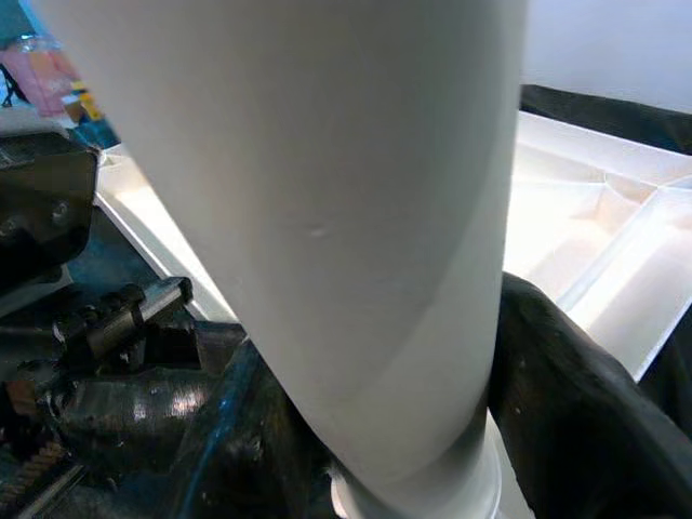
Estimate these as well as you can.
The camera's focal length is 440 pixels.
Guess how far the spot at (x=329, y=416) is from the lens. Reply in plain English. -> Approximately 0.061 meters.
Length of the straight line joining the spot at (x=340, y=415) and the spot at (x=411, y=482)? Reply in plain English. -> approx 0.021 meters
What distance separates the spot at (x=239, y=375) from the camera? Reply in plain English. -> 0.065 meters.
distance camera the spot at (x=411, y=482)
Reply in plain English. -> Its depth is about 0.070 meters.
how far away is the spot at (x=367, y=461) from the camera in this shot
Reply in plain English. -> Looks like 0.066 meters.
